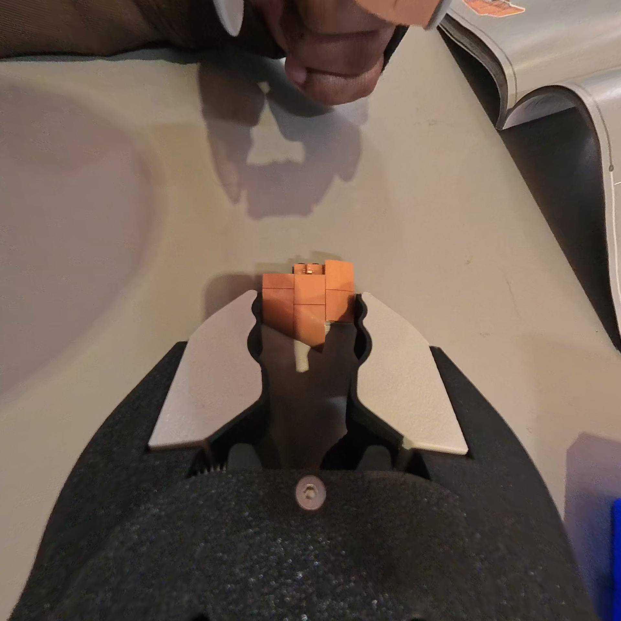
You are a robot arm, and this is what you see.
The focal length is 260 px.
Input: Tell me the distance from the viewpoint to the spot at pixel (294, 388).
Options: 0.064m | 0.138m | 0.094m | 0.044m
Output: 0.138m
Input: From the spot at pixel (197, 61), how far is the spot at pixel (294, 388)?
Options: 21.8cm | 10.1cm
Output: 21.8cm
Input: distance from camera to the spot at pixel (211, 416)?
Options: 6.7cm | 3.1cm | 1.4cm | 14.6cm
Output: 6.7cm
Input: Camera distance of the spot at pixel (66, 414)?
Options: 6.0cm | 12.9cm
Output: 12.9cm
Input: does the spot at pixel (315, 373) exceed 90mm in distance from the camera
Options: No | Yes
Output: Yes
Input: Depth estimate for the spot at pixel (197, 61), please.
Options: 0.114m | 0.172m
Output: 0.172m
